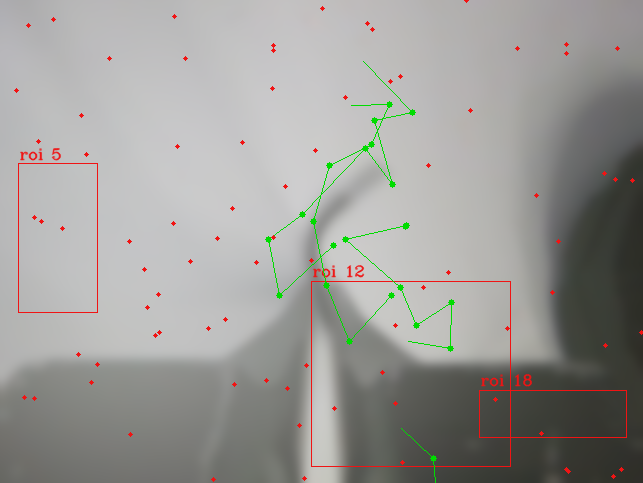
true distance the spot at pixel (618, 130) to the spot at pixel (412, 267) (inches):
4.1
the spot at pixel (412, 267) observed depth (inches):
6.3
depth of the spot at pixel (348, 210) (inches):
5.9
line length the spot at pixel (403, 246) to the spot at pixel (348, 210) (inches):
1.1
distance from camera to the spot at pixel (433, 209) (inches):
6.2
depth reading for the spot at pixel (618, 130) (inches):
6.4
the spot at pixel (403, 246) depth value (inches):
6.2
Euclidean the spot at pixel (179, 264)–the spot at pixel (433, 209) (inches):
3.9
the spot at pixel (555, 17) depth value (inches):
5.8
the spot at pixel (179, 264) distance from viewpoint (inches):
5.6
